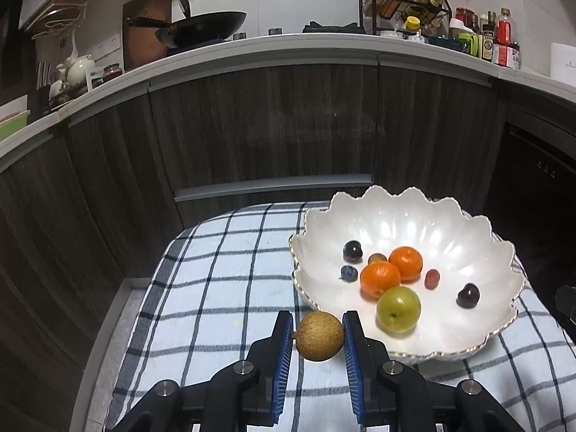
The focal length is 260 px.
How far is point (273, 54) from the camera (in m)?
0.479
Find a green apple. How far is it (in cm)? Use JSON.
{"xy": [399, 307], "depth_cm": 24.6}
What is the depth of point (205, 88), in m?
0.513
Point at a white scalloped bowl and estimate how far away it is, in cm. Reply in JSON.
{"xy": [456, 244], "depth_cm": 35.0}
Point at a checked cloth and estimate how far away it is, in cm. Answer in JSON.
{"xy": [219, 288], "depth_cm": 32.8}
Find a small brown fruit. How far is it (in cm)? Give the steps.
Location: (319, 336)
Edge pixels: (300, 355), (337, 318)
Size in the image = sqrt((337 - 300)^2 + (355 - 318)^2) = 52 px
True size ≈ 2.3 cm
Distance from the camera = focal length * true size / size in the image = 260 * 2.3 / 52 = 11.5 cm
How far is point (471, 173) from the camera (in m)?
0.713
